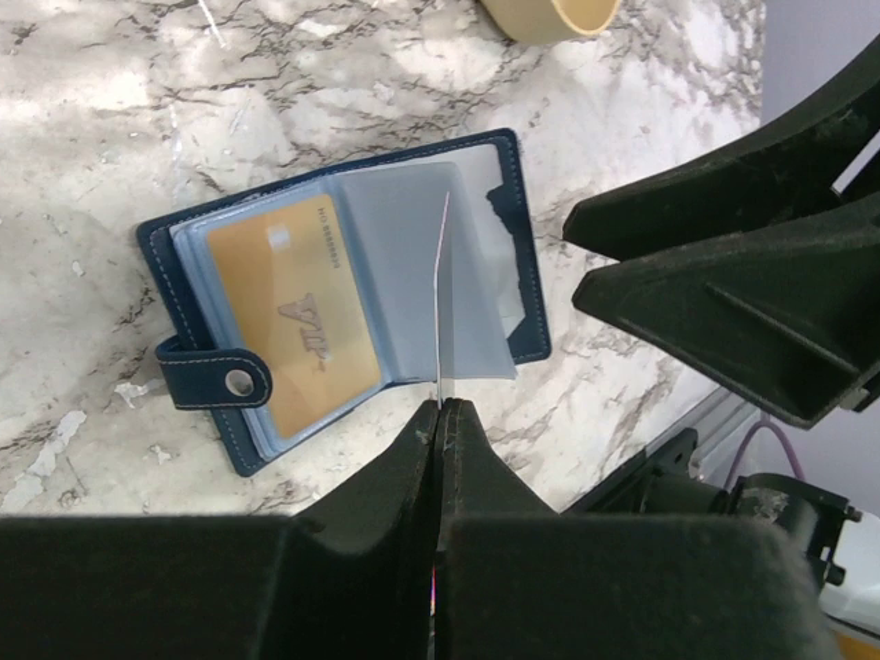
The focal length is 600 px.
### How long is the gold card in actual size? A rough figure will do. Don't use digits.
eighty-four millimetres

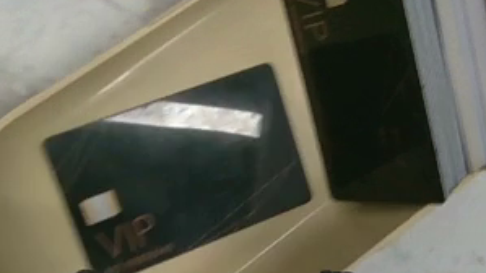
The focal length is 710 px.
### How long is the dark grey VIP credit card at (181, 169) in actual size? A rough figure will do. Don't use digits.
eighty-four millimetres

